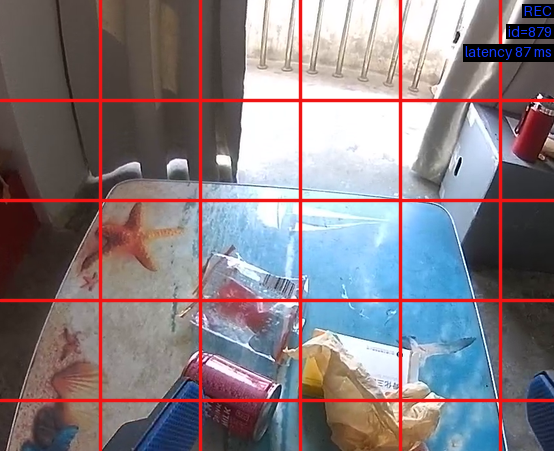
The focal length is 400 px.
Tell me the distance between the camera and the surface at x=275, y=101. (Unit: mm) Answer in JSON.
{"estimate_mm": 1959}

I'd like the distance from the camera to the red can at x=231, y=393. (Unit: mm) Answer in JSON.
{"estimate_mm": 357}

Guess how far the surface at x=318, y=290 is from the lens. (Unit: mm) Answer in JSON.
{"estimate_mm": 525}

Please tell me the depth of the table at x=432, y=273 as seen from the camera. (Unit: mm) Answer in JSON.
{"estimate_mm": 550}

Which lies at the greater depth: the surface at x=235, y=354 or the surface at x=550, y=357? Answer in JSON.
{"estimate": "surface at x=550, y=357"}

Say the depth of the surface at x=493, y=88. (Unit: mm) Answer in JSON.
{"estimate_mm": 1099}

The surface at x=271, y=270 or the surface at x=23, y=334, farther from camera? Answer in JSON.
{"estimate": "surface at x=23, y=334"}

